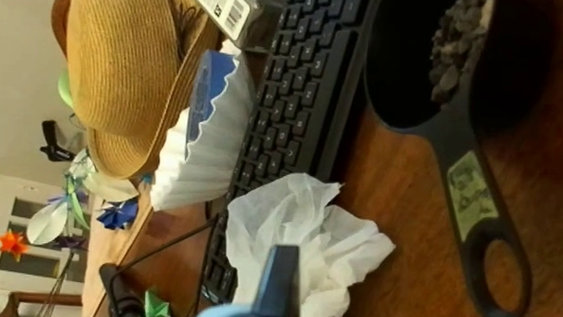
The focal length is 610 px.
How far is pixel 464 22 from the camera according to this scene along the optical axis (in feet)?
0.881

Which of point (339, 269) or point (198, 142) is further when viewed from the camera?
point (198, 142)

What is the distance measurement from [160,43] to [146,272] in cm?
26.6

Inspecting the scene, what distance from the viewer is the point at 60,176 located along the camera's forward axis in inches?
91.33

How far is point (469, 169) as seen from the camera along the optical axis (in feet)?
0.641

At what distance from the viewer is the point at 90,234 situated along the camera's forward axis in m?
1.119

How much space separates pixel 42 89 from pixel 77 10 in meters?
1.474

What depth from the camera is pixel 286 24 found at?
0.449 metres

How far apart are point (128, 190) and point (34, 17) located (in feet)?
4.213

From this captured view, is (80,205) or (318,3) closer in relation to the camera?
(318,3)

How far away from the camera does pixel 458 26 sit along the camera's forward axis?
0.896ft

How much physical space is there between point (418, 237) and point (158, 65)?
1.535ft

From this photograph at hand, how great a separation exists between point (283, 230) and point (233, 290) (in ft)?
0.313

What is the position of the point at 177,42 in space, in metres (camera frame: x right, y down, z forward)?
(-0.111, -0.125, 0.689)

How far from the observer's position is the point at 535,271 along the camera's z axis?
0.207 meters

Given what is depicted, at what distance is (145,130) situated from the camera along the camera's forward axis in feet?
2.326

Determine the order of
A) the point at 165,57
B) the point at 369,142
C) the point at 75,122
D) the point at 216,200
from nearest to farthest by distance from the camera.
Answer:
the point at 369,142 → the point at 216,200 → the point at 165,57 → the point at 75,122

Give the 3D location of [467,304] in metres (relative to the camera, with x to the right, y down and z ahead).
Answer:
(0.074, 0.058, 0.234)

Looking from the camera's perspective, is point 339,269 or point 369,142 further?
point 369,142

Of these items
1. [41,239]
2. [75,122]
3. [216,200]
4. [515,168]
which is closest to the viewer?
[515,168]

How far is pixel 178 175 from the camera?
47.7 cm

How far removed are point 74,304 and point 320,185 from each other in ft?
5.784

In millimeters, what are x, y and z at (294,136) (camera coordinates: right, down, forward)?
(9, -14, 394)
